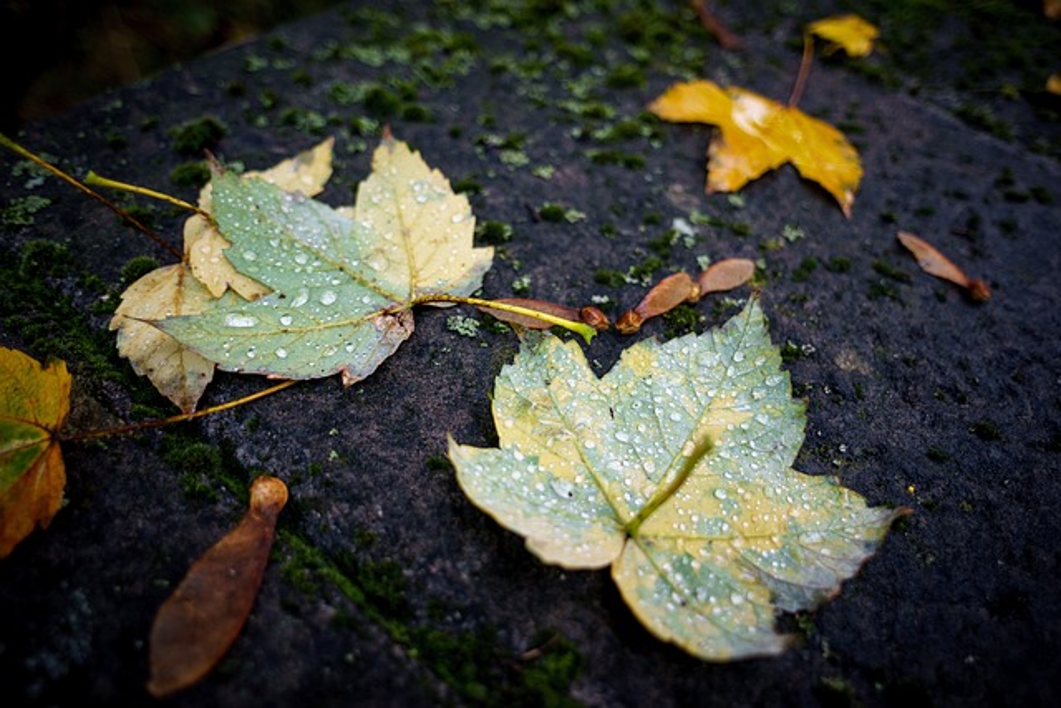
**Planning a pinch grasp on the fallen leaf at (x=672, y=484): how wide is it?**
The real-world width of the fallen leaf at (x=672, y=484) is close to 2.9 inches.

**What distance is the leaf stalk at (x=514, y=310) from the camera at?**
From the look of it, the leaf stalk at (x=514, y=310) is 6.8 inches from the camera.

